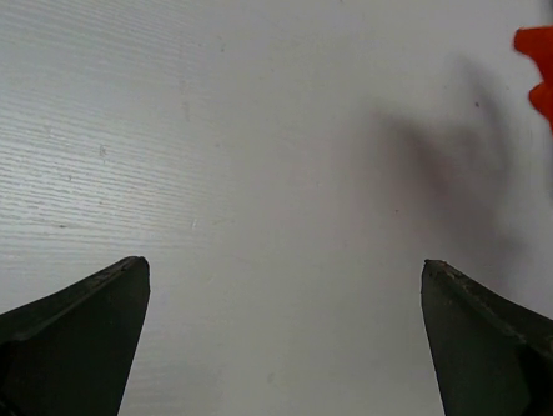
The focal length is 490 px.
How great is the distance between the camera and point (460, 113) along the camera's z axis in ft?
1.678

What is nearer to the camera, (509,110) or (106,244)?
(106,244)

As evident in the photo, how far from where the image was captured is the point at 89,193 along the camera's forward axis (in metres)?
0.298

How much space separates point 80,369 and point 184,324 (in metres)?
0.215

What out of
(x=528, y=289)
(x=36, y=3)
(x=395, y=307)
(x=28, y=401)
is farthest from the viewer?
(x=528, y=289)

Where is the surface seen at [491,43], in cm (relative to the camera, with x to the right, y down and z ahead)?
(25.3, -19.4, 56.6)

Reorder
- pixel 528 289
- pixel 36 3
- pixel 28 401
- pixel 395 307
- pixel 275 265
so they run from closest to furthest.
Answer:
1. pixel 28 401
2. pixel 36 3
3. pixel 275 265
4. pixel 395 307
5. pixel 528 289

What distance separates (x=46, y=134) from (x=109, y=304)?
7.96 inches

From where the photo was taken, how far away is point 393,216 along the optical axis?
436 mm

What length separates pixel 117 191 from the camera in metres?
0.308

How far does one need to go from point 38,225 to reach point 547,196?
563mm

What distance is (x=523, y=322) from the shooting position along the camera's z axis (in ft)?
0.296

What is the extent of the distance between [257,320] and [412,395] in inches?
6.76

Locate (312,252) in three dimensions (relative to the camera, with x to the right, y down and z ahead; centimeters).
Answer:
(2.9, 3.5, 38.2)

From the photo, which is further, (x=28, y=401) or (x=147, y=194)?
(x=147, y=194)

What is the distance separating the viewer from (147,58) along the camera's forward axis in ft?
1.083

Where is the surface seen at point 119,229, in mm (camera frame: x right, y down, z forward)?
(-96, 13, 305)

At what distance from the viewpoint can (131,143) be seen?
31.6 centimetres

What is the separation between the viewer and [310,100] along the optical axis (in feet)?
1.315

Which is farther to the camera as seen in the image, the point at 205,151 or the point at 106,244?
the point at 205,151

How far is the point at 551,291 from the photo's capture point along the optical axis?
0.566m

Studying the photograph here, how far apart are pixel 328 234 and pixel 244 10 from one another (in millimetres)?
185

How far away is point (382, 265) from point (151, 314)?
20.4cm
